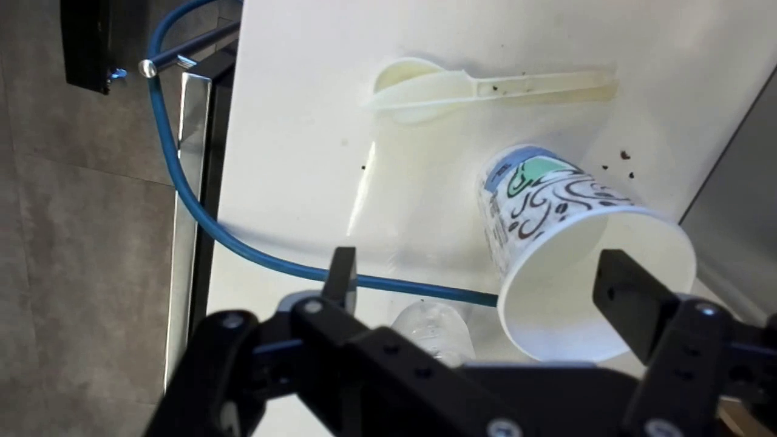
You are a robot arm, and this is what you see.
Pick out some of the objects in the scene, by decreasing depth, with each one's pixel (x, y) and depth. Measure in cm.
1. clear plastic bottle: [438, 329]; 32.6 cm
2. white plastic spoon: [414, 90]; 24.9 cm
3. paper cup: [548, 222]; 19.3 cm

